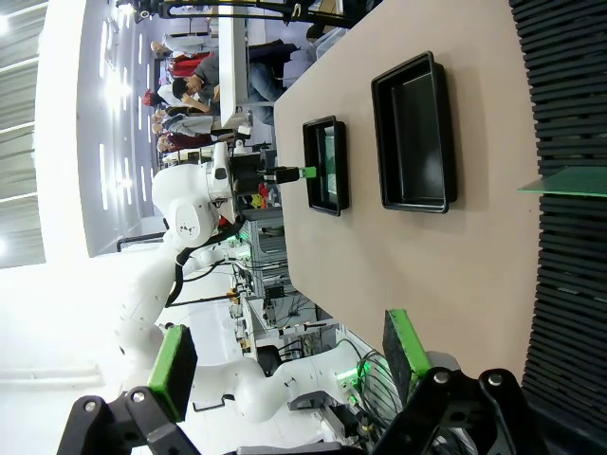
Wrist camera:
<question>Farther one, point (349,343) or point (102,28)?</question>
<answer>Point (102,28).</answer>
<question>Is point (36,421) or point (156,126) the nearer one?</question>
<answer>Point (36,421).</answer>
<question>From the camera, how far is point (30,271)? [meters]</question>
<answer>Approximately 3.17m.</answer>
<question>Which is at a greater distance from the camera, point (89,182) or point (457,233)?</question>
<answer>Point (89,182).</answer>
<question>I want to know how far point (457,233) is from point (30,271). [meters]</question>
<answer>Approximately 4.46m.</answer>
<question>How much is the distance from point (156,126) to point (349,343)? [meters]</question>
<answer>Approximately 5.09m.</answer>
